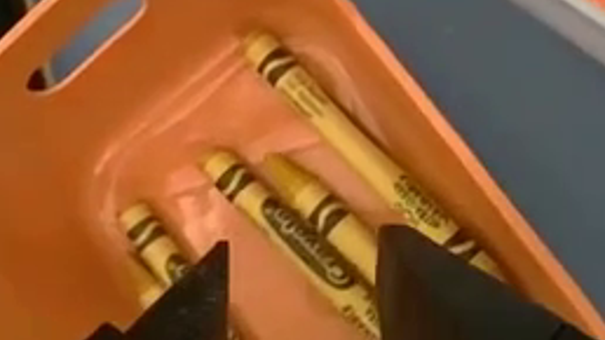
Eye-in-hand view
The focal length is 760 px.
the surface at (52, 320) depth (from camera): 17.8cm
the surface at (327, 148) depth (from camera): 18.8cm
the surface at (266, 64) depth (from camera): 18.7cm
